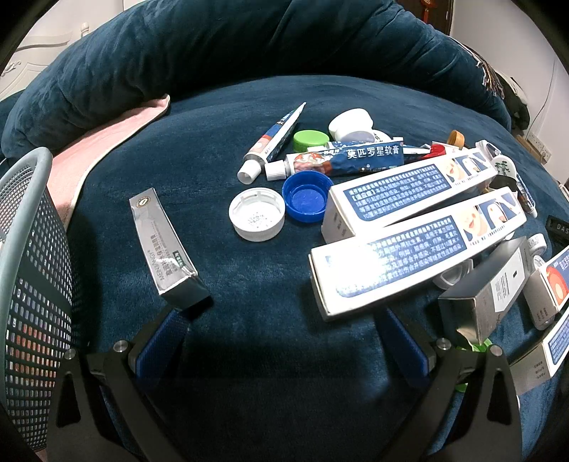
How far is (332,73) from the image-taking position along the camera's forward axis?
40.3cm

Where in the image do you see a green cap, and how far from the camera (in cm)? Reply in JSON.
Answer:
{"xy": [310, 139], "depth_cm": 15.8}

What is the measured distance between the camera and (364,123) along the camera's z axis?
6.03 inches

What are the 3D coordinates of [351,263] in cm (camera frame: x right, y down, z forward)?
(2.3, 0.9, 7.3)

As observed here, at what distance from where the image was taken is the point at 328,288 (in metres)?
0.07

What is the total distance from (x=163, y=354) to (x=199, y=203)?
0.308 feet

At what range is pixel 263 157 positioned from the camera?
0.14m

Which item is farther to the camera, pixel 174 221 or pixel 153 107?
pixel 153 107

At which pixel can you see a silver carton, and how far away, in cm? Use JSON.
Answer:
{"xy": [162, 245], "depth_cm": 8.6}

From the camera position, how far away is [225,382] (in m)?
0.07

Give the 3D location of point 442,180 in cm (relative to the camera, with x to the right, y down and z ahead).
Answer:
(8.0, -2.8, 8.6)

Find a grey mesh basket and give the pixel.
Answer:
[32,284]

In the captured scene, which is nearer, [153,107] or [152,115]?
[152,115]

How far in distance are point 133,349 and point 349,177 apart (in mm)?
154

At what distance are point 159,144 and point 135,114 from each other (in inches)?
9.83

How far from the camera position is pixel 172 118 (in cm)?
26.3

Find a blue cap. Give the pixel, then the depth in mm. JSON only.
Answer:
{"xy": [307, 195], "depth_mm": 128}

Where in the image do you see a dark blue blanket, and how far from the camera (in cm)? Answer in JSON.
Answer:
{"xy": [221, 149], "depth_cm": 17.7}

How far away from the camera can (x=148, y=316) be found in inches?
3.50

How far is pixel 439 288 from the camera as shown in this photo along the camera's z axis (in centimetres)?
9.6

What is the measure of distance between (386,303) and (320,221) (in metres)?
0.06

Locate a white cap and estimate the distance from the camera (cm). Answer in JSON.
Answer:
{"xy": [257, 214], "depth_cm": 11.5}

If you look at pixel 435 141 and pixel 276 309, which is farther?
pixel 435 141
